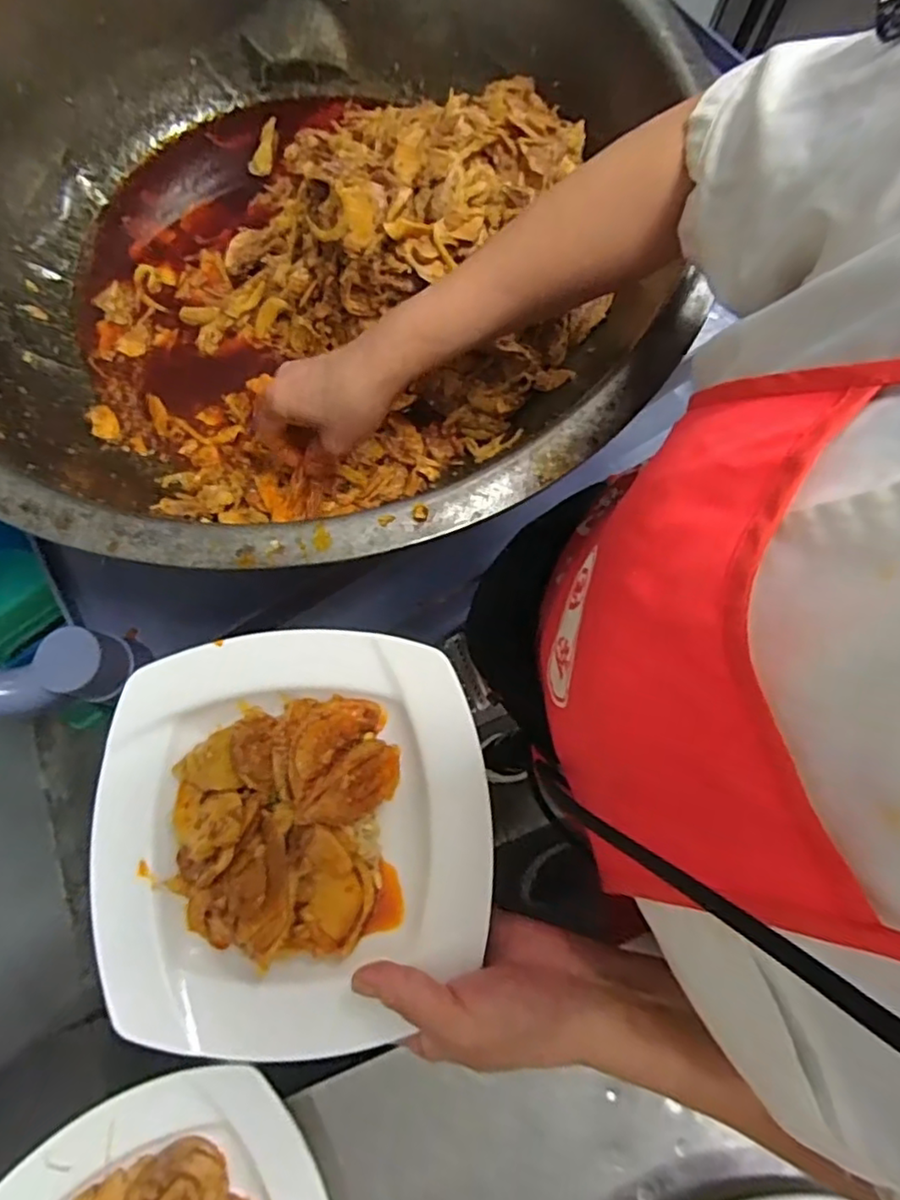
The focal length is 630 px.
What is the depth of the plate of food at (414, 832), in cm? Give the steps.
Edge pixels: (290, 630), (290, 1063)
Actual span ≈ 22.6 cm
Span in the image = 1063 - 630 = 433 px
Distance from the camera = focal length * actual span / span in the image = 630 * 22.6 / 433 = 32.9 cm
